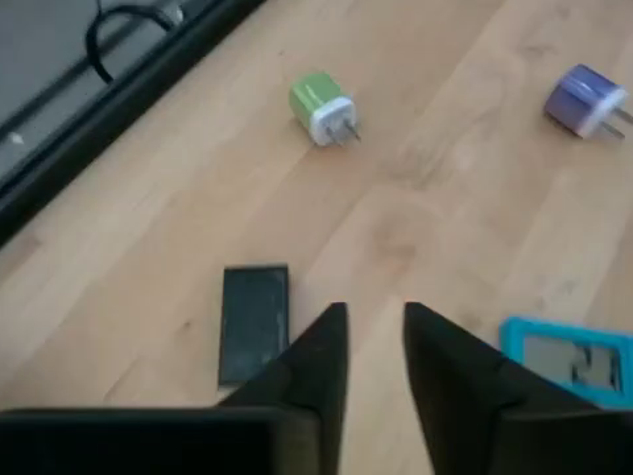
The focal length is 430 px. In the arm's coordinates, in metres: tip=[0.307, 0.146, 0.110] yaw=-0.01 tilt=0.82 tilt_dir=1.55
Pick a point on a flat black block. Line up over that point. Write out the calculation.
Flat black block: pixel (253, 323)
Where the gripper would land: (351, 386)
Error right in the image: about -0.049 m
Error up in the image: about 0.027 m
Image right, in the arm's axes = (cos(yaw), sin(yaw)) = (cos(-0.01), sin(-0.01)) = (1.000, -0.010)
Image up, in the arm's axes = (-sin(yaw), cos(yaw)) = (0.010, 1.000)
Move = error right * image right + error up * image up = -0.049 * (1.000, -0.010) + 0.027 * (0.010, 1.000) = (-0.049, 0.027) m
Target = tip + move = (0.307, 0.146) + (-0.049, 0.027) = (0.258, 0.173) m
Distance to move = sqrt((-0.049)^2 + 0.027^2) = 0.056 m
Already lined up (within 0.02 m)? 0.056 >= 0.02, so no
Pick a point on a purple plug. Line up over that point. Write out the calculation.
Purple plug: pixel (587, 103)
Where the gripper would land: (351, 386)
Error right in the image: about 0.142 m
Error up in the image: about 0.155 m
Image right, in the arm's axes = (cos(yaw), sin(yaw)) = (cos(-0.01), sin(-0.01)) = (1.000, -0.010)
Image up, in the arm's axes = (-sin(yaw), cos(yaw)) = (0.010, 1.000)
Move = error right * image right + error up * image up = 0.142 * (1.000, -0.010) + 0.155 * (0.010, 1.000) = (0.144, 0.154) m
Target = tip + move = (0.307, 0.146) + (0.144, 0.154) = (0.451, 0.300) m
Distance to move = sqrt(0.144^2 + 0.154^2) = 0.211 m
Already lined up (within 0.02 m)? 0.211 >= 0.02, so no
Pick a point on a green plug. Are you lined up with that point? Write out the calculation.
Green plug: pixel (326, 111)
Where the gripper would land: (351, 386)
Error right in the image: about -0.013 m
Error up in the image: about 0.148 m
Image right, in the arm's axes = (cos(yaw), sin(yaw)) = (cos(-0.01), sin(-0.01)) = (1.000, -0.010)
Image up, in the arm's axes = (-sin(yaw), cos(yaw)) = (0.010, 1.000)
Move = error right * image right + error up * image up = -0.013 * (1.000, -0.010) + 0.148 * (0.010, 1.000) = (-0.012, 0.148) m
Target = tip + move = (0.307, 0.146) + (-0.012, 0.148) = (0.295, 0.294) m
Distance to move = sqrt((-0.012)^2 + 0.148^2) = 0.148 m
Lined up (within 0.02 m)? 0.148 >= 0.02, so no
